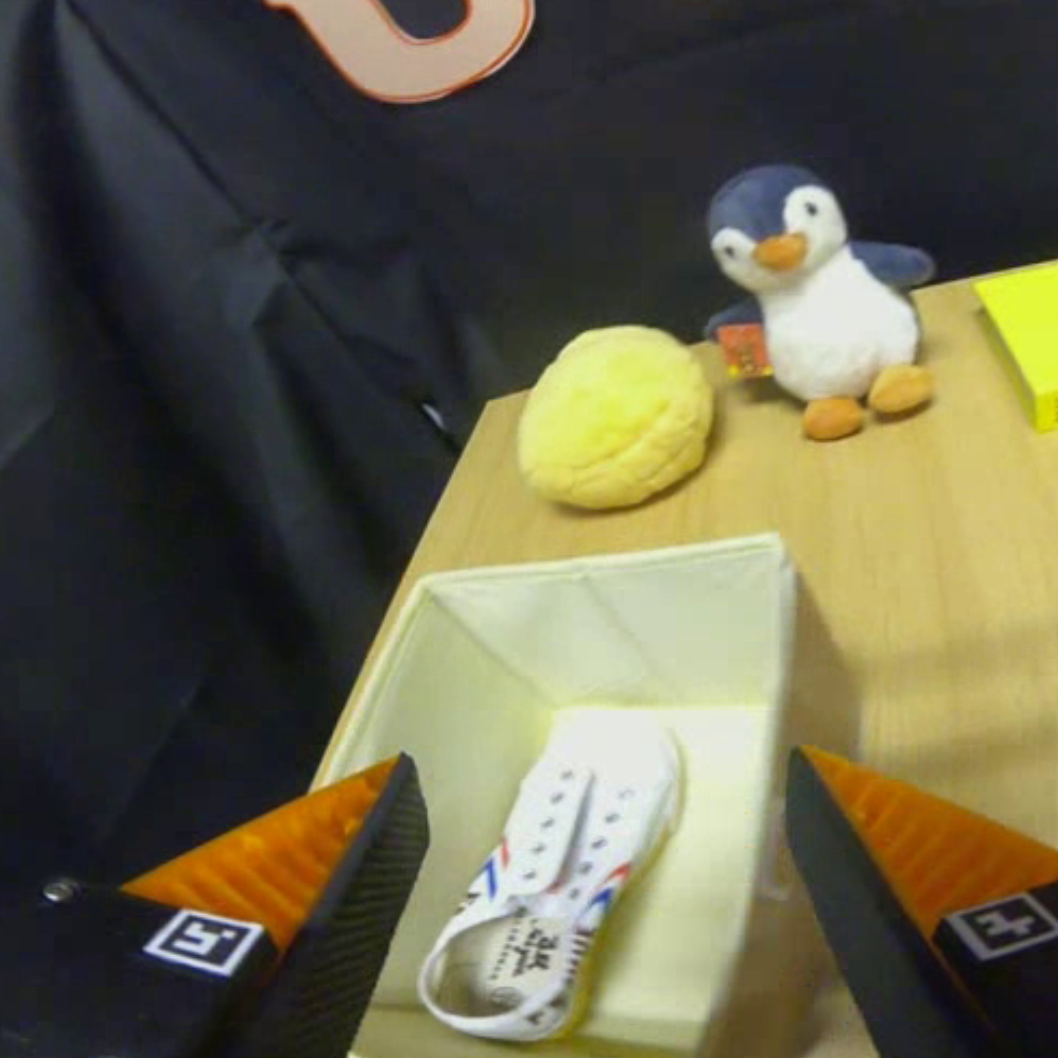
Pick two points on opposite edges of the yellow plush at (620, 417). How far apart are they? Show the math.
Actual size ≈ 14.7 cm
Edge pixels: (521, 417), (711, 417)
Size in the image = 711 - 521 = 190 px
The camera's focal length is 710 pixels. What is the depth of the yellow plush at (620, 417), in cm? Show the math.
Depth = focal length * actual size / size in the image = 710 * 14.7 / 190 = 54.9 cm
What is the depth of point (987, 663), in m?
0.33
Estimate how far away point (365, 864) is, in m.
0.10
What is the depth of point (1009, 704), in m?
0.30
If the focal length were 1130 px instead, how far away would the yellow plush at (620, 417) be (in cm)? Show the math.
Depth = focal length * actual size / size in the image = 1130 * 14.7 / 190 = 87.4 cm
